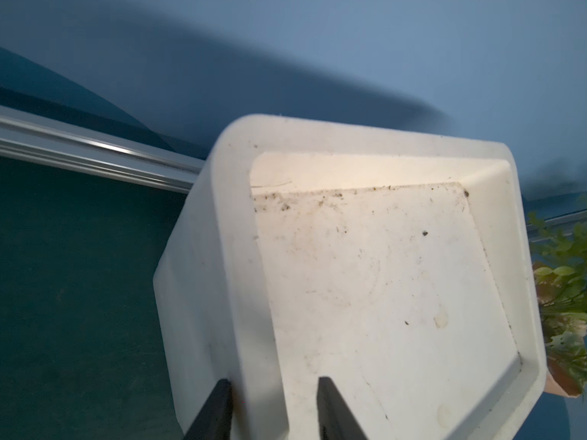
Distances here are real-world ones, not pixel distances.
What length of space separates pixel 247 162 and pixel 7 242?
0.31 metres

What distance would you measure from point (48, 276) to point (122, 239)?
0.248 feet

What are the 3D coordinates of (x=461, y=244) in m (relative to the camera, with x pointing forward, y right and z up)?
(0.224, 0.141, -0.020)

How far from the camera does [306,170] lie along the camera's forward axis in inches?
5.00

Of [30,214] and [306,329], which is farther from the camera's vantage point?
[30,214]

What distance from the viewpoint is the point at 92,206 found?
0.29 meters

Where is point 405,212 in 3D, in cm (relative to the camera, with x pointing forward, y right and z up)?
(19.6, 8.2, 0.5)

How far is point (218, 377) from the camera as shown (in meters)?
0.10

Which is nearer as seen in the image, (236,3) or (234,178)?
(234,178)

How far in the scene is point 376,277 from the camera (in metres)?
0.17

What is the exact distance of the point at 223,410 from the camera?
0.237 ft

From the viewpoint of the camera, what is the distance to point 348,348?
0.468 feet

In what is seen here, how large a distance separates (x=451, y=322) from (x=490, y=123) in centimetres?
23.8

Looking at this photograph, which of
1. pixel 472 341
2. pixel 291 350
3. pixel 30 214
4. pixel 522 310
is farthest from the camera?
pixel 30 214

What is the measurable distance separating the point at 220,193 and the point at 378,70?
0.21 m

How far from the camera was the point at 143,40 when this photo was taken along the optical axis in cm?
19.9

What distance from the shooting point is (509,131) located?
1.077 feet

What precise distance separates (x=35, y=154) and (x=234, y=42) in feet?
0.67

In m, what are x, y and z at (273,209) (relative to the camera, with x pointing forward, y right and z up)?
(0.138, -0.011, 0.005)

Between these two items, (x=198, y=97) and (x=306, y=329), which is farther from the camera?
(x=198, y=97)

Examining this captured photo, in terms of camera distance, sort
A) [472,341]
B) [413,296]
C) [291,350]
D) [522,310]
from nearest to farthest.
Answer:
[291,350] → [413,296] → [472,341] → [522,310]

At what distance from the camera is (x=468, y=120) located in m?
0.31

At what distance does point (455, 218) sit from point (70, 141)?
0.35 meters
